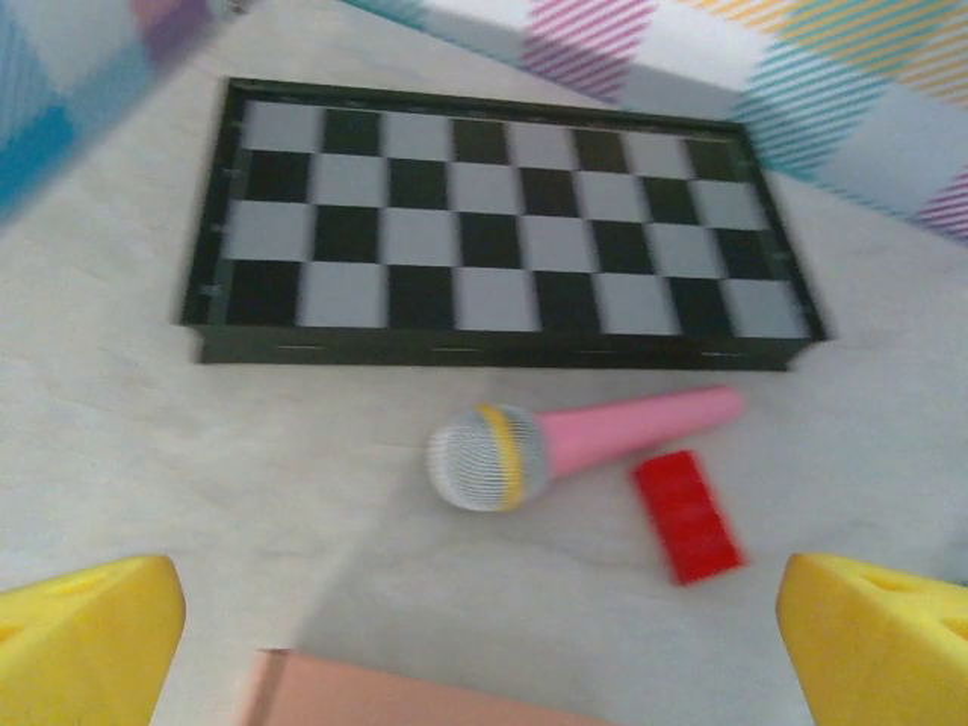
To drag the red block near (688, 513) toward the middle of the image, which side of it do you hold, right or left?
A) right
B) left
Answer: B)
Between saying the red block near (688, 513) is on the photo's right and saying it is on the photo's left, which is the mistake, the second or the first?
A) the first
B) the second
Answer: B)
